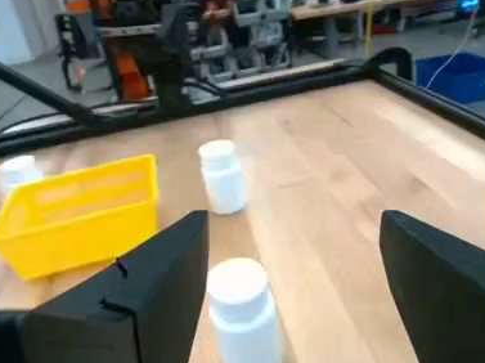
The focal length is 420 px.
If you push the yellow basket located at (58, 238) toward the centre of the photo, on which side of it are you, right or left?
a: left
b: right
a
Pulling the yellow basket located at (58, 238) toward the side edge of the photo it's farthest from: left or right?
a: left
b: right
b
